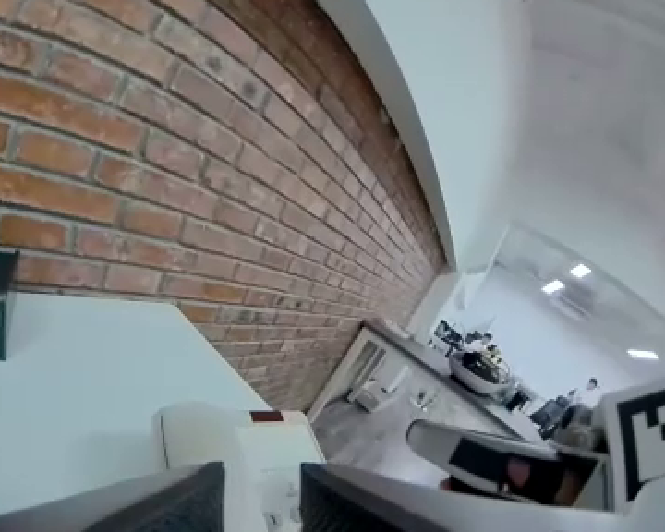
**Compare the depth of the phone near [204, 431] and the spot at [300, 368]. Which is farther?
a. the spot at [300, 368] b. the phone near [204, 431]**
a

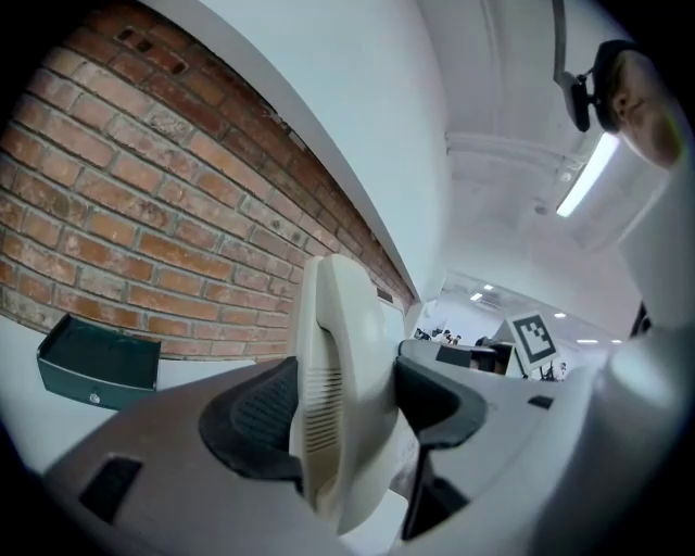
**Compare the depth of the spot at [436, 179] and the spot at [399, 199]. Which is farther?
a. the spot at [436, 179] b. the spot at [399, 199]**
a

